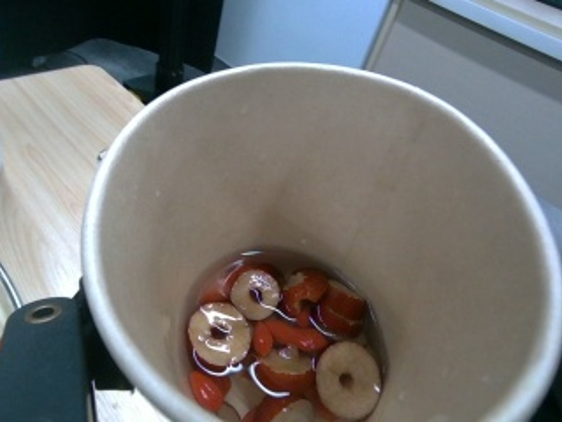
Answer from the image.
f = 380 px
Input: Please tell me whether the spot at x=471, y=197 or the paper cup at x=339, y=218 is farther from the camera.
1: the spot at x=471, y=197
2: the paper cup at x=339, y=218
Output: 2
Input: How far is the spot at x=211, y=23 located from the paper cup at x=339, y=218?
1: 583 millimetres
2: 979 millimetres
3: 2754 millimetres
4: 1642 millimetres
Output: 4
Input: Which of the spot at x=497, y=312 and the spot at x=392, y=139 is at the greater distance from the camera?
1: the spot at x=392, y=139
2: the spot at x=497, y=312
Output: 1
Input: What's the distance from my viewpoint to the spot at x=211, y=23?
1: 1547 millimetres
2: 783 millimetres
3: 397 millimetres
4: 3056 millimetres
Output: 1
Input: checking depth order, the spot at x=540, y=280 or the spot at x=21, y=176 nearer the camera?
1: the spot at x=21, y=176
2: the spot at x=540, y=280
Output: 2
Input: does the spot at x=118, y=94 sit further than 790 millimetres away from the lens
1: No
2: Yes
Output: 1
Input: So how far is the spot at x=118, y=94 from the spot at x=471, y=197?
1: 1322 millimetres
2: 615 millimetres
3: 286 millimetres
4: 133 millimetres
Output: 2
